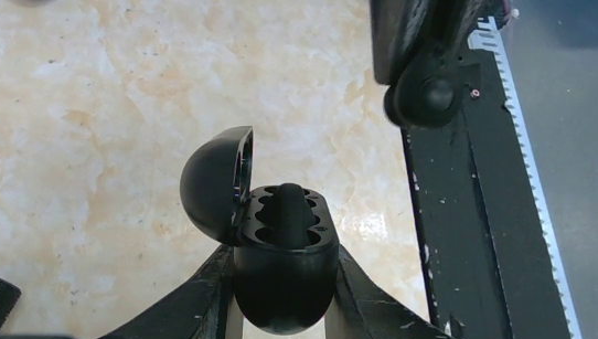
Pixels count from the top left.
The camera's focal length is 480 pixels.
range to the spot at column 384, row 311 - 0.09 m
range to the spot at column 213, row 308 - 0.09 m
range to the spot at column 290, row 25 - 0.47 m
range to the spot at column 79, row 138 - 0.37 m
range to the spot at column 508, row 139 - 0.46 m
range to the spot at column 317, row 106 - 0.43 m
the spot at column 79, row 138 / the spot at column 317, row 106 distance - 0.20 m
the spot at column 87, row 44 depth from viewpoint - 0.40 m
